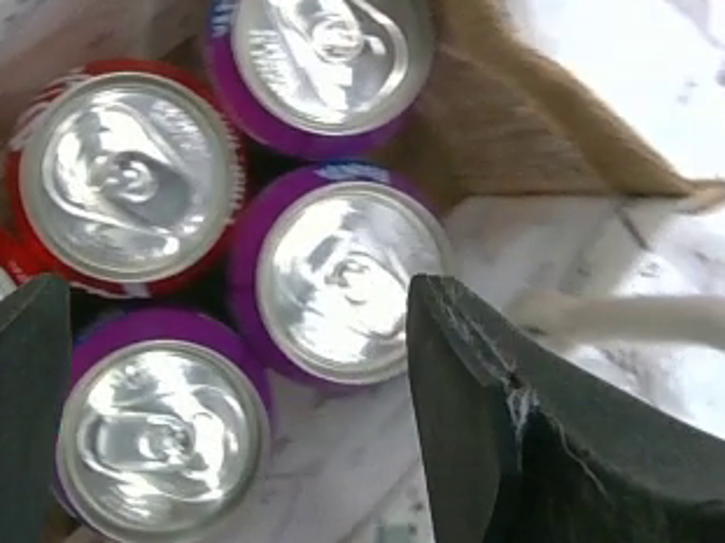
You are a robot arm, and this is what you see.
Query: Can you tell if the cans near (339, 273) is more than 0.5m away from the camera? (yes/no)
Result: no
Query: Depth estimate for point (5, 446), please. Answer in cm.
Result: 10.8cm
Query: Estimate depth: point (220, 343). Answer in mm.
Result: 246mm
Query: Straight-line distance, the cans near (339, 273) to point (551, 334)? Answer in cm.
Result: 5.7cm
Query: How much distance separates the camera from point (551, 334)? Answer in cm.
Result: 22.8cm
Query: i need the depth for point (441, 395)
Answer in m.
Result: 0.126m
